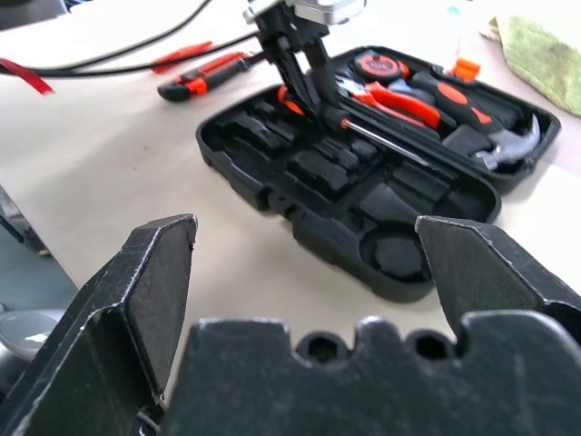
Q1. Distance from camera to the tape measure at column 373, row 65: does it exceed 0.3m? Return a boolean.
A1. true

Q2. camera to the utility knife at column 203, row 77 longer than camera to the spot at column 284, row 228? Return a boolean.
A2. true

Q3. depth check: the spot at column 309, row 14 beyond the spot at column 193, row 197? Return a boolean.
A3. false

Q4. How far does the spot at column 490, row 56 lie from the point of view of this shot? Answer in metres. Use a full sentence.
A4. The photo places the spot at column 490, row 56 at a depth of 0.469m.

